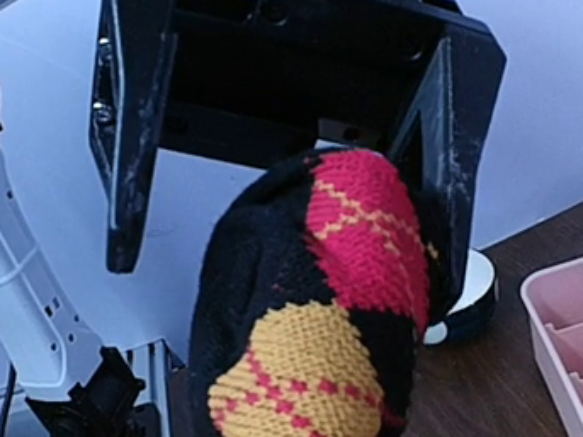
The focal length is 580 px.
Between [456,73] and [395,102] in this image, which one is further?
[395,102]

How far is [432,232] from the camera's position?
125 millimetres

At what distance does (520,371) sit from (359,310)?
18.47 inches

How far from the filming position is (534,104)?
0.694 m

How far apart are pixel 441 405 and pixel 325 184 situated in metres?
0.442

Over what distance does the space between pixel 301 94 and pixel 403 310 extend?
91 millimetres

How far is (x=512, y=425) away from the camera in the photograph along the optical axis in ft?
1.459

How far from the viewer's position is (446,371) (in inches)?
20.75

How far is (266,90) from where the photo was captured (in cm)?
16.8

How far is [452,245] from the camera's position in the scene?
4.81 inches

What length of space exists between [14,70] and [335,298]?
567mm

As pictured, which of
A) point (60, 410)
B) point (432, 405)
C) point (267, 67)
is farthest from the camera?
point (432, 405)

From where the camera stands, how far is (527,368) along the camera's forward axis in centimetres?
49.4

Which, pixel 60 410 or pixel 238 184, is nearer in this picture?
pixel 60 410

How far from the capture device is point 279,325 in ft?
0.289

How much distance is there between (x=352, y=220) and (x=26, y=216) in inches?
23.30

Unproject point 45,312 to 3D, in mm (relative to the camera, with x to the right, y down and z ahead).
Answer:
(-181, 72, 397)

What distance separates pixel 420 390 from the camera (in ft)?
1.698

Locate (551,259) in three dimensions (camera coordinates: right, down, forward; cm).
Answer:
(29.8, 5.2, 61.9)

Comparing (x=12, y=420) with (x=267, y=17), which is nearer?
(x=267, y=17)

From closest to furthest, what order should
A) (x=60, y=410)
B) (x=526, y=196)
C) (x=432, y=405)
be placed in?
(x=60, y=410) → (x=432, y=405) → (x=526, y=196)

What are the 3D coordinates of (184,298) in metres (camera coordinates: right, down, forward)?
(-0.129, 0.098, 0.689)

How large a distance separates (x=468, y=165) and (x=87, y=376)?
383mm
